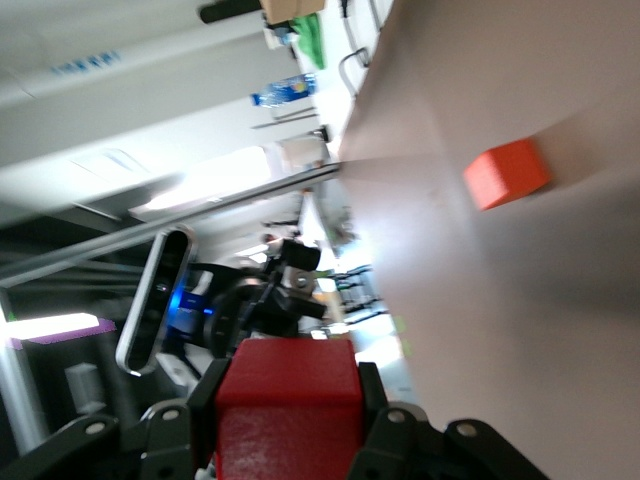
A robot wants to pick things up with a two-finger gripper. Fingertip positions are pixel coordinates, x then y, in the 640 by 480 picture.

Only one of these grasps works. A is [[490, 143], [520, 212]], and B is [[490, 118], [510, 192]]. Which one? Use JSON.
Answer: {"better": "A", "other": "finger_hits_object"}

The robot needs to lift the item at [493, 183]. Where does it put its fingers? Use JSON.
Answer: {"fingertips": [[494, 142], [522, 207]]}

